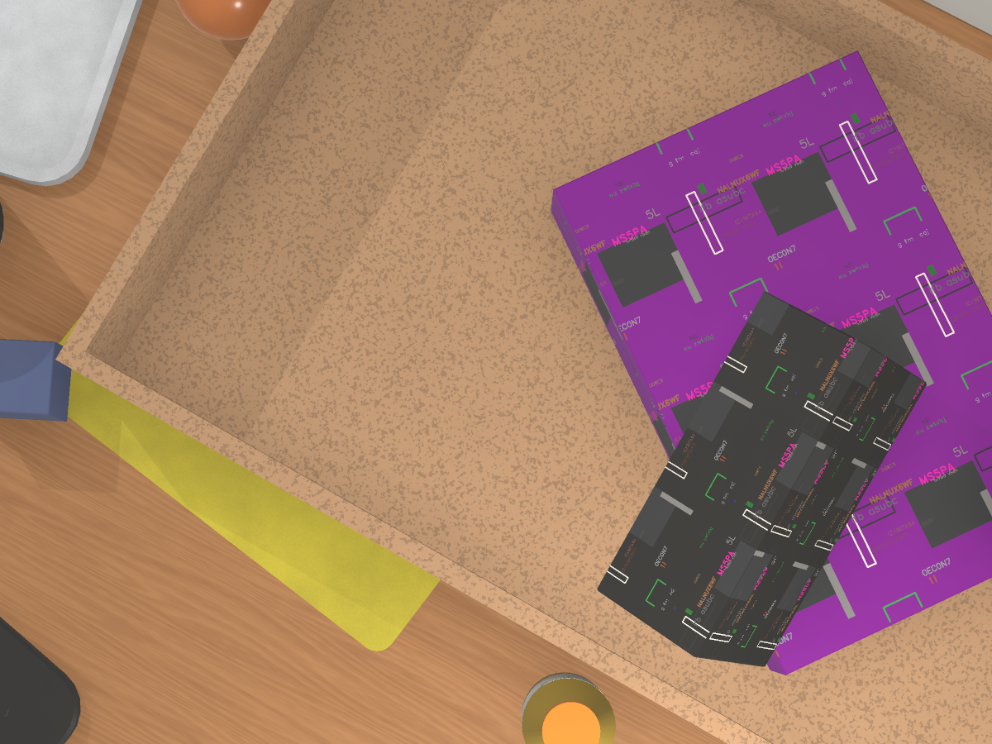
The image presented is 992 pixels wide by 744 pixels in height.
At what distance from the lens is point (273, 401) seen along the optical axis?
3.314ft

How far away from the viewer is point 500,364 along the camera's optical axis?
39.83 inches

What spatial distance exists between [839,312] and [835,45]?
17.5cm

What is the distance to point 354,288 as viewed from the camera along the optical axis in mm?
1018

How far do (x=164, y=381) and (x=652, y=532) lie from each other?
1.030 feet

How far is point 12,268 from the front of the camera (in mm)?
1025

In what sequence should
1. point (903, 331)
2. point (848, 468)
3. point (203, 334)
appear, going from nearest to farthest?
1. point (848, 468)
2. point (903, 331)
3. point (203, 334)

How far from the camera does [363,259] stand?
40.16 inches

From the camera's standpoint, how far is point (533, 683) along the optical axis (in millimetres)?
992

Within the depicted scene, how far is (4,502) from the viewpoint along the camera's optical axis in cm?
100.8

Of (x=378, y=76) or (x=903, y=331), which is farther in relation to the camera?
(x=378, y=76)

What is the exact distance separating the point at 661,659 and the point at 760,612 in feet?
0.370

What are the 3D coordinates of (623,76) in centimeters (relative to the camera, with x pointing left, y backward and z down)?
(-7.7, -103.3, -17.7)

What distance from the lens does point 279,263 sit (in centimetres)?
102.0

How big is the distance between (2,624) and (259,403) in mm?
194

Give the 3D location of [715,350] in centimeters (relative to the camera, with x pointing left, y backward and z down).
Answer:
(-12.2, -95.3, -1.2)
